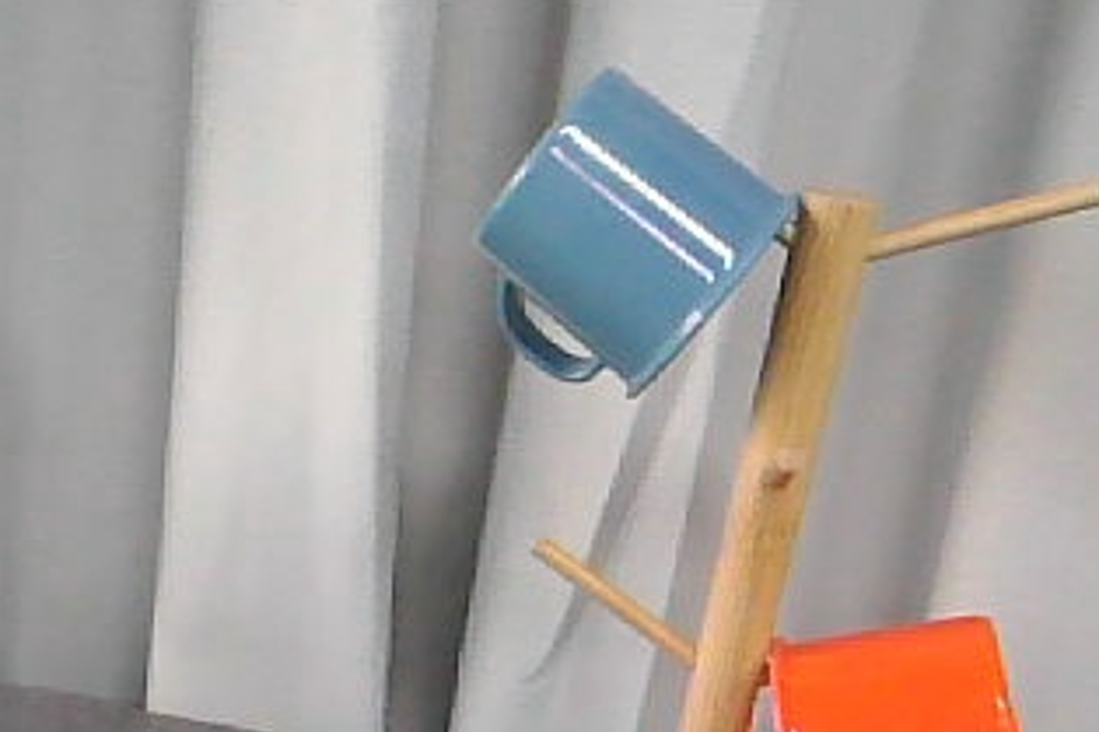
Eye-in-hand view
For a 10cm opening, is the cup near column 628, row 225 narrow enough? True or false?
true
